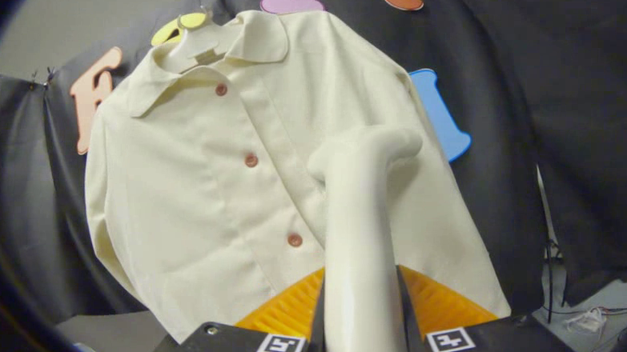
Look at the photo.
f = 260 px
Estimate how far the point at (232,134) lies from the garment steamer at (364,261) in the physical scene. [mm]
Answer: 214 mm
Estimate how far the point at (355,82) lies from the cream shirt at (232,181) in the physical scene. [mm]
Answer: 193 mm
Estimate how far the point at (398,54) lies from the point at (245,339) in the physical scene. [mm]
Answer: 814 mm
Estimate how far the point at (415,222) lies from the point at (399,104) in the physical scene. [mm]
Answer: 157 mm
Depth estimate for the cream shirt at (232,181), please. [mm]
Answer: 261 mm
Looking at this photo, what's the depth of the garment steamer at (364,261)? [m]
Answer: 0.112 m
